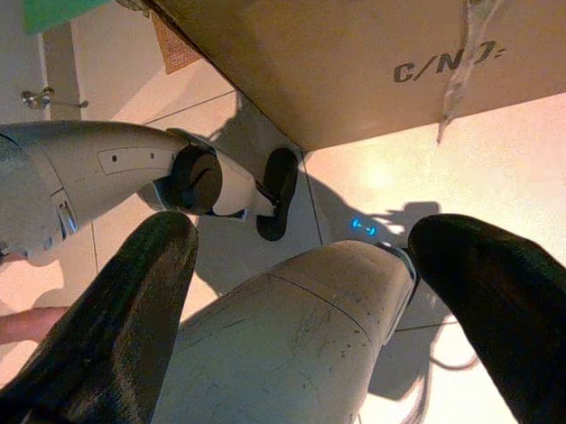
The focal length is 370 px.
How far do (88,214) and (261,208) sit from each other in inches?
14.26

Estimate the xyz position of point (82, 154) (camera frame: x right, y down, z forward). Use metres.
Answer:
(-0.150, -0.043, 0.268)

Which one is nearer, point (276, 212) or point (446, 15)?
point (446, 15)

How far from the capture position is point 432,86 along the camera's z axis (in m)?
0.479

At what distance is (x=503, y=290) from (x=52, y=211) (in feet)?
0.888

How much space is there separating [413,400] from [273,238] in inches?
14.78

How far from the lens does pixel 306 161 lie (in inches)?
27.90

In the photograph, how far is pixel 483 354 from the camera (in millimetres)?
81

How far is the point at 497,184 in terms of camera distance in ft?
1.985

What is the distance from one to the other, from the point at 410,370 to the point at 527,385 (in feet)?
2.063

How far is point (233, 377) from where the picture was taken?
0.372ft

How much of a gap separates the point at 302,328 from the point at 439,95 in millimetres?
477

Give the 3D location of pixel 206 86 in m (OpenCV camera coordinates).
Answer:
(-0.171, -0.279, 0.797)

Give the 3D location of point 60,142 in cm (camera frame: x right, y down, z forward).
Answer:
(-15.7, -4.9, 25.4)

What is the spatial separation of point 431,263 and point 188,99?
0.805 m

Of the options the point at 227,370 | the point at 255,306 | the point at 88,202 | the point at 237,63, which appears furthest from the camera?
the point at 237,63

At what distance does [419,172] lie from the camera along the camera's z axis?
64.4 centimetres

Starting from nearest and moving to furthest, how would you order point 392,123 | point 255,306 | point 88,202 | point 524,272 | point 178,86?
point 524,272
point 255,306
point 88,202
point 392,123
point 178,86

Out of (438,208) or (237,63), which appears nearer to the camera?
(237,63)

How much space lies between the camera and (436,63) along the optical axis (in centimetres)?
42.2

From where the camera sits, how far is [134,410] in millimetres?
66

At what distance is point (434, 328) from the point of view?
0.614 m

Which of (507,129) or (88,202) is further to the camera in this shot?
(507,129)
